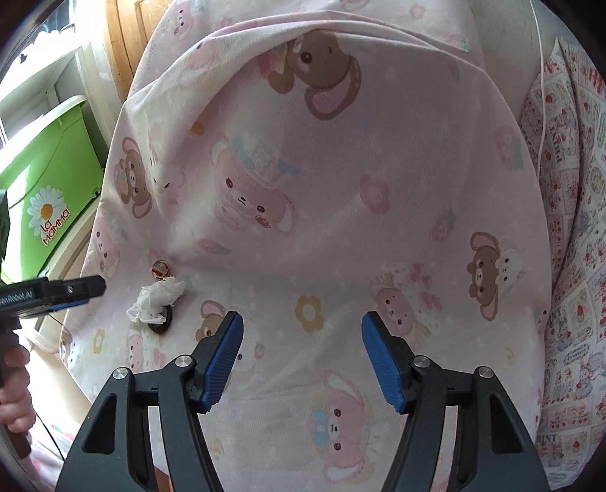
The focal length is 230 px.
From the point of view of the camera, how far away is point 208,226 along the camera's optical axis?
184mm

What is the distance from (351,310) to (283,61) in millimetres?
188

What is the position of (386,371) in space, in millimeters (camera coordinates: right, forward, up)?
(32, 77, -44)

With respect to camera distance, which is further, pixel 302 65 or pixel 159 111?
pixel 159 111

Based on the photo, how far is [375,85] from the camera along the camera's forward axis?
85 mm

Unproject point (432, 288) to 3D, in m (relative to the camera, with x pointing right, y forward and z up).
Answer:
(0.121, 0.192, -0.031)

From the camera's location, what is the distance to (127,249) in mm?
242

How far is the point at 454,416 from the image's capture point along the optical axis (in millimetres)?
120

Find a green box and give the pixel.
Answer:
(52, 189)

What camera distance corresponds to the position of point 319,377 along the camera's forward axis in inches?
6.38

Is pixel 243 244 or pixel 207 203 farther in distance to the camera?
pixel 243 244

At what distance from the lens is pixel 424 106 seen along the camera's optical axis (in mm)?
90

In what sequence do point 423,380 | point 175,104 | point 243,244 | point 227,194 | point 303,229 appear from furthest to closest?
point 243,244 → point 303,229 → point 227,194 → point 175,104 → point 423,380

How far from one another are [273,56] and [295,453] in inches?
9.61

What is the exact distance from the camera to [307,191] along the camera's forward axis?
0.474 feet

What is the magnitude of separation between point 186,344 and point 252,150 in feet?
0.59

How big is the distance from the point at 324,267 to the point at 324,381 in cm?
9.5

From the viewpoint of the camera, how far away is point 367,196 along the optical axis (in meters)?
0.14
